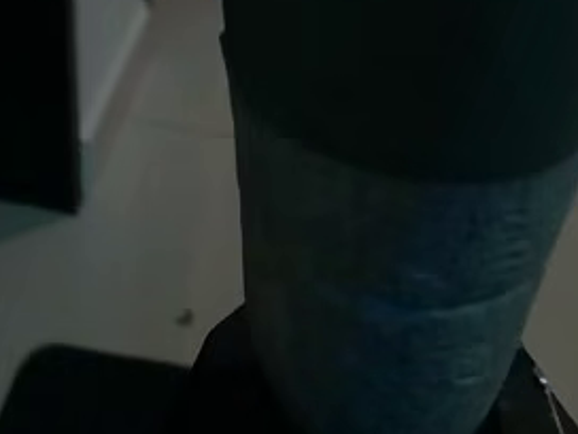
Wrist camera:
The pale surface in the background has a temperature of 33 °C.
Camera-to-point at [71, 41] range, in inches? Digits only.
34.4
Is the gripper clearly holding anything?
Can't tell; the view is too dark
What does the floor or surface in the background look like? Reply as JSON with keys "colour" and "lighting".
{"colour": "pale grey-beige", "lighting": "dim"}
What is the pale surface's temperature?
33 °C
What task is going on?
Unclear from this dark view
